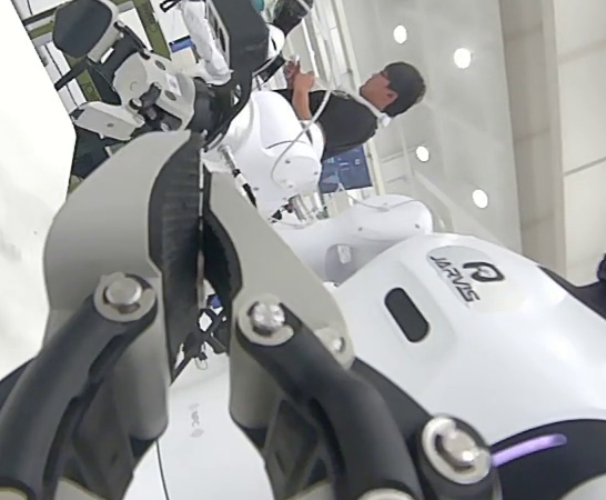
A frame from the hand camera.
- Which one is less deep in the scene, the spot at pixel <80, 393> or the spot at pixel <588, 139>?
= spot at pixel <80, 393>
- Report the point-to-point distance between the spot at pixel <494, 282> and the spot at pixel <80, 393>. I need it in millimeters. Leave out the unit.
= 477
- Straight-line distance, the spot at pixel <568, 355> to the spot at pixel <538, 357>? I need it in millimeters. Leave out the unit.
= 29
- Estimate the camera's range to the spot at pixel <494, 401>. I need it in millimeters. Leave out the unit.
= 449
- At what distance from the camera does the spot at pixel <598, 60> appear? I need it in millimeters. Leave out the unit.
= 3859
